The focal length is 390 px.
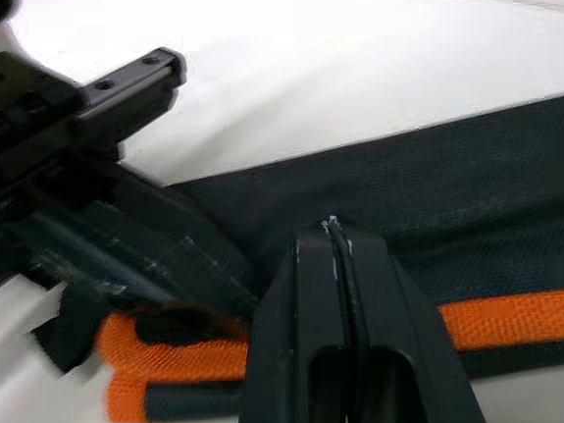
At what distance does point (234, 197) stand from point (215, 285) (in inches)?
1.80

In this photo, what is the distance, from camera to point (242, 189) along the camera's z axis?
13.1 cm

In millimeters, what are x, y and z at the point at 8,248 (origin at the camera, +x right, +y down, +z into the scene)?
(-71, 10, 102)

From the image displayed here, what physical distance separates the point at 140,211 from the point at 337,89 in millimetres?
117

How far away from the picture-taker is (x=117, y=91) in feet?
0.39

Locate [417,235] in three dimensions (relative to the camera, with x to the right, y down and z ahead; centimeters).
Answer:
(3.6, 0.6, 10.4)

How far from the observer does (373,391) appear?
61 millimetres

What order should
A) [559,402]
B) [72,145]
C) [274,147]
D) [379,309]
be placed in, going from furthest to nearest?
[274,147], [72,145], [559,402], [379,309]

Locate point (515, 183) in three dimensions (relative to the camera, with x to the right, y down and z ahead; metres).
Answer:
(0.066, -0.008, 0.108)

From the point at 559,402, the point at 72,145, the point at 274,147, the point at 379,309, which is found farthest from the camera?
the point at 274,147

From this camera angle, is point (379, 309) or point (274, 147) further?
point (274, 147)

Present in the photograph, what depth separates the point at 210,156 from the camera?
164mm

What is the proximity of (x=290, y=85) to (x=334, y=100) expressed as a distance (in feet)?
0.10

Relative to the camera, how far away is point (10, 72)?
10.1cm

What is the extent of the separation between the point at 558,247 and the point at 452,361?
62 millimetres

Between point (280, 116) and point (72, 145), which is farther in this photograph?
point (280, 116)

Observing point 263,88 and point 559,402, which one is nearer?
point 559,402

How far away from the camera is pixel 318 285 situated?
6.7 centimetres

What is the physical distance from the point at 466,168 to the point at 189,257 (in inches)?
3.29

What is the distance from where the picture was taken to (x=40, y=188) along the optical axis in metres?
0.10

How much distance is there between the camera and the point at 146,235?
9.1 cm

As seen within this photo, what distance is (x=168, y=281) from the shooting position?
0.273 feet

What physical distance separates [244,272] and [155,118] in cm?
6.9
